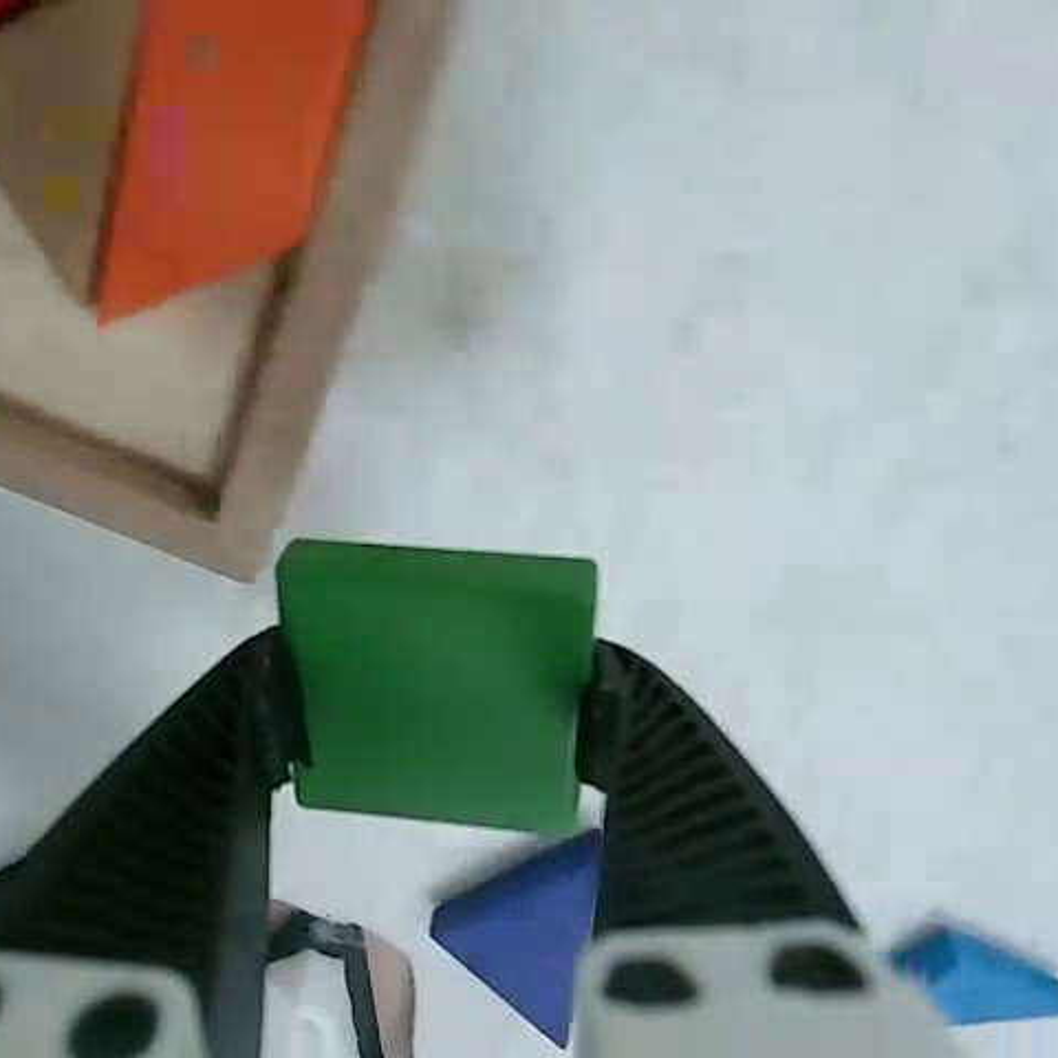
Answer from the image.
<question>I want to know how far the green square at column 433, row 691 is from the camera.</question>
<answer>12.4 cm from the camera.</answer>
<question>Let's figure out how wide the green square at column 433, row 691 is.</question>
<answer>I'd put it at 3.6 cm.</answer>
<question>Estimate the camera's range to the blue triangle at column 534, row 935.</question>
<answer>That's 22.5 cm.</answer>
